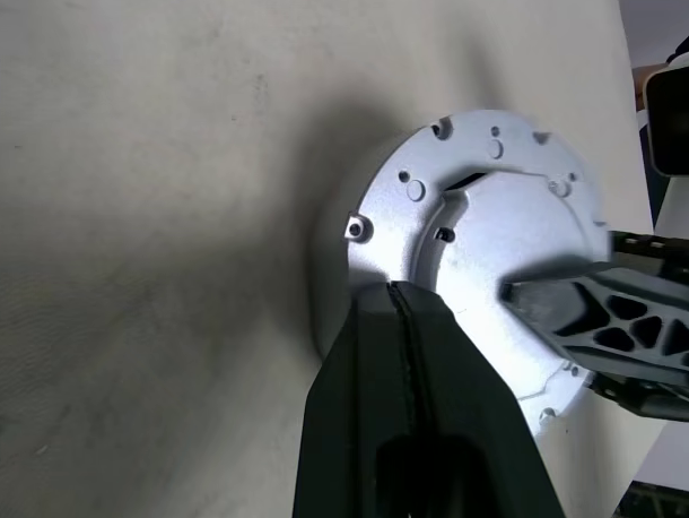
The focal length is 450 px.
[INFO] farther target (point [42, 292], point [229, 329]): point [229, 329]
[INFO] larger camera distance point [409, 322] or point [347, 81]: point [347, 81]
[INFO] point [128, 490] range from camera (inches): 4
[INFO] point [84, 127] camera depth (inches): 3
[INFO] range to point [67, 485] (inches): 3
